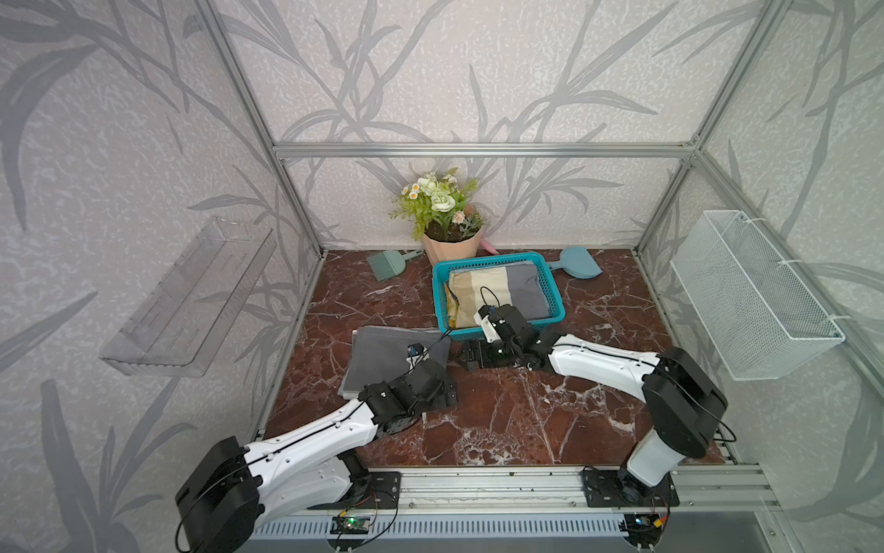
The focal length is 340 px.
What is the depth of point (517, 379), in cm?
92.1
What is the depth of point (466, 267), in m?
1.065
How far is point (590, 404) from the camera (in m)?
0.879
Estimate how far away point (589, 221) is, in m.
1.199
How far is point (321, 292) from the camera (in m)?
1.114
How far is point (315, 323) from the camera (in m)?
1.039
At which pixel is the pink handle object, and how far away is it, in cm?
(484, 243), 123.5 cm
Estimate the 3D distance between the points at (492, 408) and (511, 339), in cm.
28.5
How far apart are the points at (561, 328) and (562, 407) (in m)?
0.250
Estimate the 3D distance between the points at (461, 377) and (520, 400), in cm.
16.8
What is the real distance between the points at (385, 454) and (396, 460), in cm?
3.0
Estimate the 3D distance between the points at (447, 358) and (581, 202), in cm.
67.8
